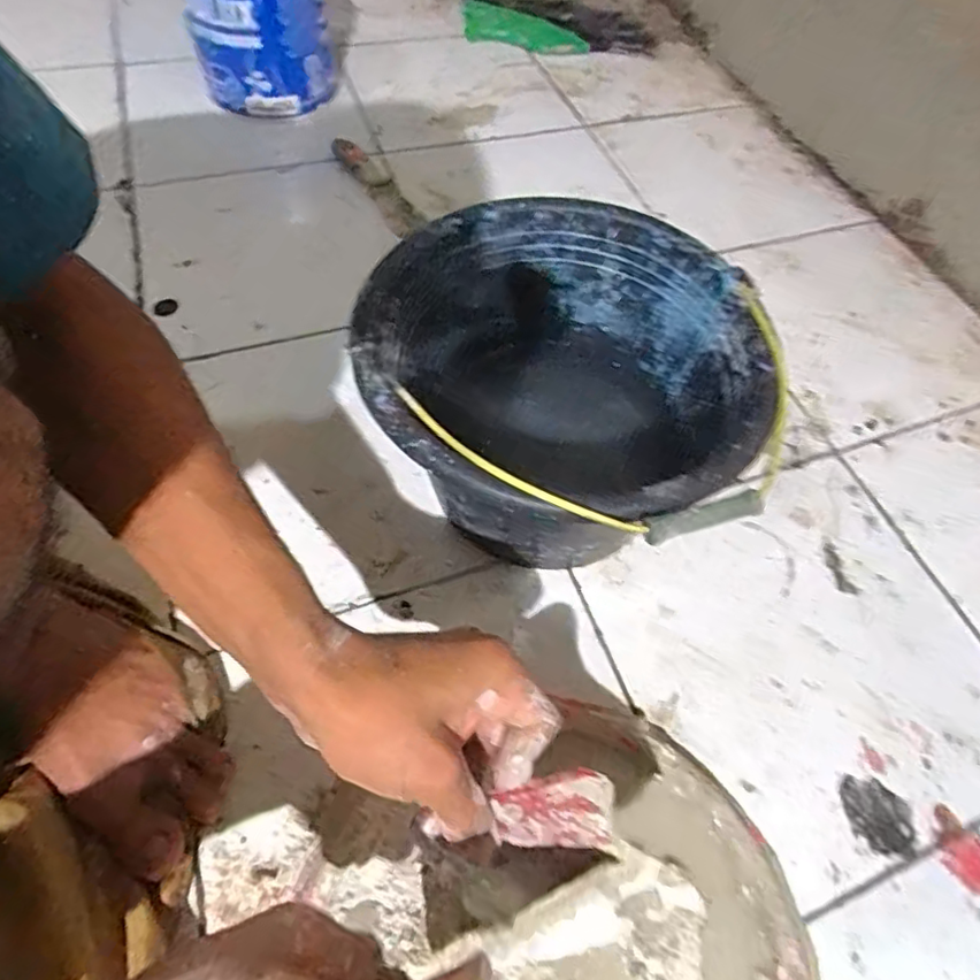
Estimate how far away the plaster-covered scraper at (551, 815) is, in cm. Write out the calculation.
Edges: (489, 805), (613, 807)
Real size: about 5.9 cm
Size in the image = sqrt((613 - 489)^2 + (807 - 805)^2) = 124 px
Focal length: about 680 px
Distance = focal length * real size / size in the image = 680 * 5.9 / 124 = 32.4 cm
